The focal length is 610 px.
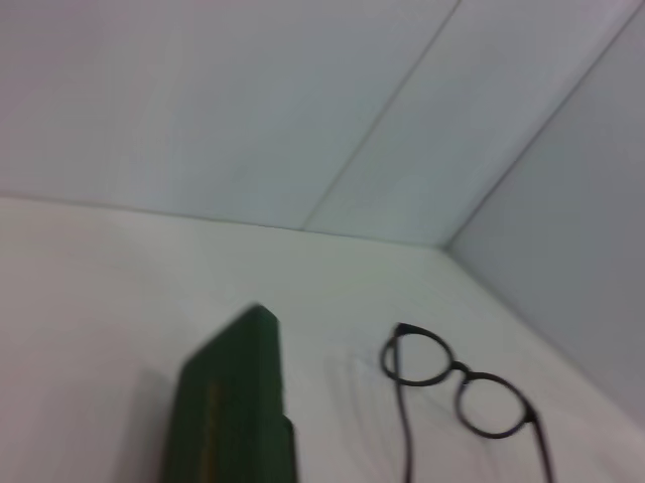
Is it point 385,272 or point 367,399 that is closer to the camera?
point 367,399

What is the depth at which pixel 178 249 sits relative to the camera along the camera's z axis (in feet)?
1.665

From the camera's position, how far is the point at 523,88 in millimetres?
788

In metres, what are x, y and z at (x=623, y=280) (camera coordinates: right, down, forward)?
(0.414, 0.049, 0.836)

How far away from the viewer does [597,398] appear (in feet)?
2.797

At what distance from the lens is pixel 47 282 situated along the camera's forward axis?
1.241 feet

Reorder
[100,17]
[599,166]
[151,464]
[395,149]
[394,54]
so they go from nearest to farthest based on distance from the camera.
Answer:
[151,464] < [100,17] < [394,54] < [395,149] < [599,166]

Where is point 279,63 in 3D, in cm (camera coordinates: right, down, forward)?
(-2.8, -14.3, 48.6)

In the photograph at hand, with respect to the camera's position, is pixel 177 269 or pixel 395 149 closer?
pixel 177 269

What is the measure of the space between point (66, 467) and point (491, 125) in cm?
67.7

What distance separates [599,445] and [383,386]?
0.365 m

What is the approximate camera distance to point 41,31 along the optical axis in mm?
355

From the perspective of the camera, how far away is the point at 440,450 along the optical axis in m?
0.499

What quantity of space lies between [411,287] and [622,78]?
403 mm

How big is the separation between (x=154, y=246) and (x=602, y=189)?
2.096 feet

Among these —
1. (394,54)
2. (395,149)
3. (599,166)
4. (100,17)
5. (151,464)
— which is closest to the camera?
(151,464)

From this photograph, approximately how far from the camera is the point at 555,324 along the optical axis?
88.5 centimetres

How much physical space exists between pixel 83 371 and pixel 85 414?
0.097 ft

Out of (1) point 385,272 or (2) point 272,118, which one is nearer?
(2) point 272,118

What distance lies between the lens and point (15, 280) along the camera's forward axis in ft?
1.191

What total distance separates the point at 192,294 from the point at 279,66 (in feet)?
0.629

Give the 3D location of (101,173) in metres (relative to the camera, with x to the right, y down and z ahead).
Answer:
(-0.158, -0.052, 0.456)

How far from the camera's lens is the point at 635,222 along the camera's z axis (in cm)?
82.7
